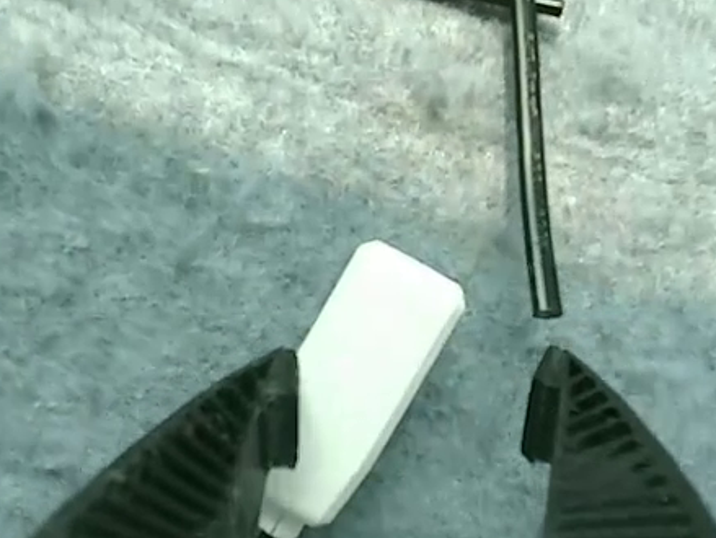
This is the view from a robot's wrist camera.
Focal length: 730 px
**Is the grey carpet at pixel <66, 171> at less than 6 cm from the camera?**
nope

**Which lies at a shorter distance from the camera: the white block at pixel <366, 374> or the spot at <566, 0>?**
the white block at pixel <366, 374>

**How far off is the spot at <508, 28> from whoever took this picture?**
15.6 cm

**I need to know: is the spot at <426, 312> over 11 cm from the camera?**
yep

